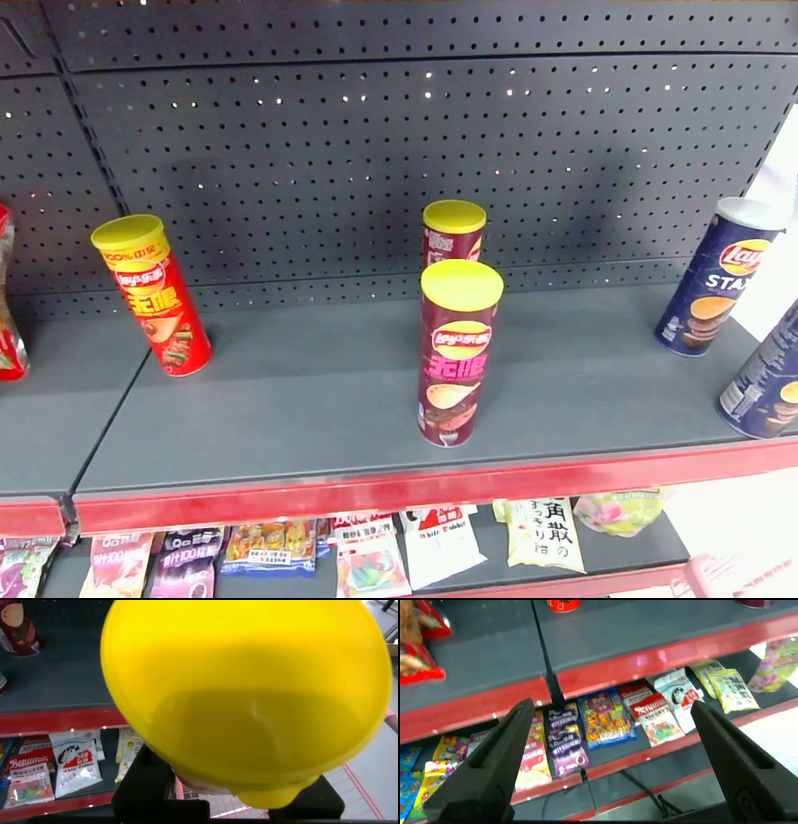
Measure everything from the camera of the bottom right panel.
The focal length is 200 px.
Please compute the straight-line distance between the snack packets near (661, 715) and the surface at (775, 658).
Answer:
About 42.6 cm
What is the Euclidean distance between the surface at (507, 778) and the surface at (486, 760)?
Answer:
About 1.2 cm
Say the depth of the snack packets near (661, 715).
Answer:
About 68.7 cm
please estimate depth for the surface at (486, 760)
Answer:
About 8.1 cm
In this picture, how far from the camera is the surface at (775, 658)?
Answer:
About 67.4 cm
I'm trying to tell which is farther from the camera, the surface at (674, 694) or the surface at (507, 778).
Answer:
The surface at (674, 694)
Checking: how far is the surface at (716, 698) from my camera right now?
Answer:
About 75.8 cm
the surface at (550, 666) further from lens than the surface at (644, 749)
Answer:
Nope
